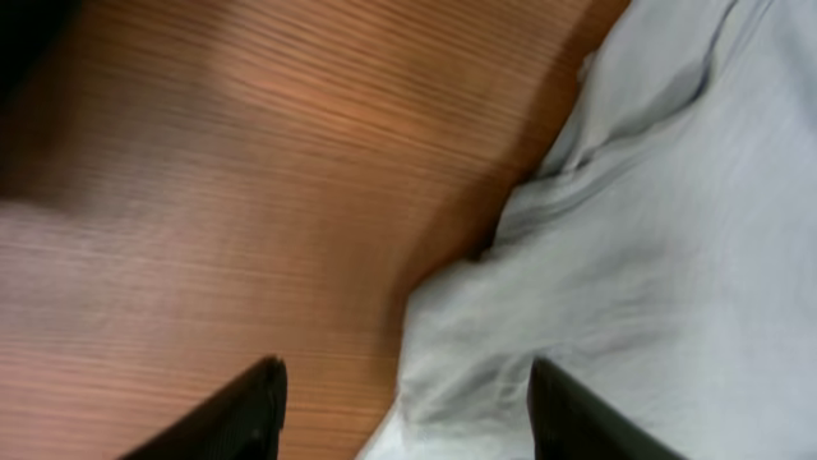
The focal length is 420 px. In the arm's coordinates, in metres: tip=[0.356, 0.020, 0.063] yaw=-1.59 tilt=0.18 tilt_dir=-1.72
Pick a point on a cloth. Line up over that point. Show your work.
Cloth: at (642, 279)
Going straight down, the gripper lands at: (372, 227)
Error right in the picture ~ 0.134 m
Error up in the picture ~ -0.039 m
Picture right, in the arm's axes = (cos(yaw), sin(yaw)) = (cos(-1.59), sin(-1.59)) = (-0.019, -1.000)
Picture up, in the arm's axes = (-sin(yaw), cos(yaw)) = (1.000, -0.019)
Move = error right * picture right + error up * picture up = 0.134 * (-0.019, -1.000) + (-0.039) * (1.000, -0.019) = (-0.042, -0.133) m
New position = tip + move = (0.356, 0.020) + (-0.042, -0.133) = (0.314, -0.113) m
Length of the move = sqrt((-0.042)**2 + (-0.133)**2) = 0.139 m
Already lined up (within 0.02 m)? 0.139 >= 0.02, so no
